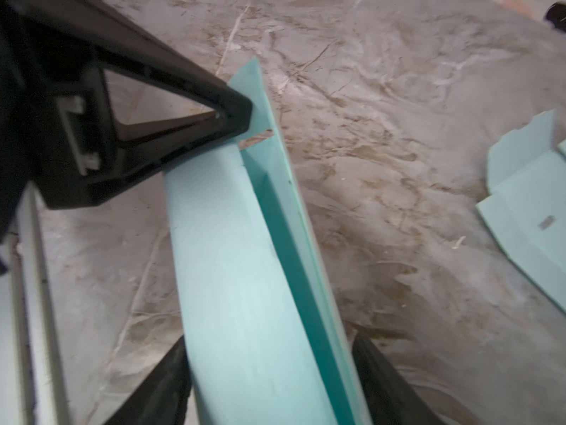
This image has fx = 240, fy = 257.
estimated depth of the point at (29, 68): 6.2 centimeters.
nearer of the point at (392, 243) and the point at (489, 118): The point at (392, 243).
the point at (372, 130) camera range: 27.1 centimeters.
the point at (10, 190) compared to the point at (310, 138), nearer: The point at (10, 190).
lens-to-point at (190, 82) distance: 9.3 centimeters.
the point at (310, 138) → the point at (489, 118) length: 20.9 centimeters.
